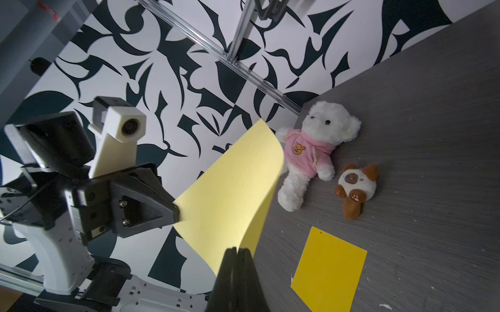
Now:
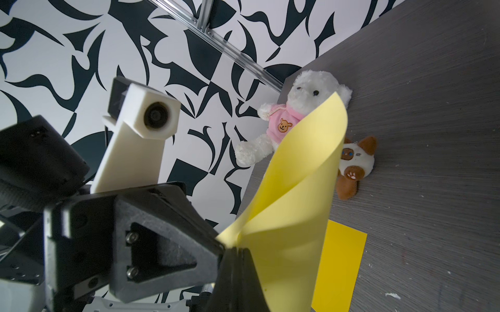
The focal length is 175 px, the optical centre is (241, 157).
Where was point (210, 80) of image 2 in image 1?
[235, 104]
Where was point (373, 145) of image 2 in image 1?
[375, 173]
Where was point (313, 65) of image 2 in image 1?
[329, 95]
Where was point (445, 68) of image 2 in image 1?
[440, 110]
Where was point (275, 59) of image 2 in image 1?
[294, 87]
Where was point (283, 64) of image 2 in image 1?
[302, 91]
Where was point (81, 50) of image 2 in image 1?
[134, 78]
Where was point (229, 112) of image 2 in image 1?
hidden
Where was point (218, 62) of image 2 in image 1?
[242, 88]
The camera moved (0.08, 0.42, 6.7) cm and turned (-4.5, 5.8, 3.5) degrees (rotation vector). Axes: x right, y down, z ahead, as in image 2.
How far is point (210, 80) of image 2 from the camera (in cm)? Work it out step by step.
In image 1: (235, 104)
Lens distortion: small, but non-square pixels can throw off triangulation
Depth by eye ≈ 73.0 cm
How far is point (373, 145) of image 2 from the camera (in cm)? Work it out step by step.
In image 1: (375, 173)
Lens distortion: small
Without the rotation = (375, 173) rotated by (4.5, -5.8, -3.5) degrees = (349, 151)
Shift in x = 349 - 373 = -24 px
Pixels from centre = 349 - 241 = 108 px
Depth = (focal length × move right - pixels from centre × move ahead) / shift = (175 × 0.08 - 108 × 6.7) / (-24) = (14 - 723.6) / (-24) = -709.6 / (-24) = 29.6 cm
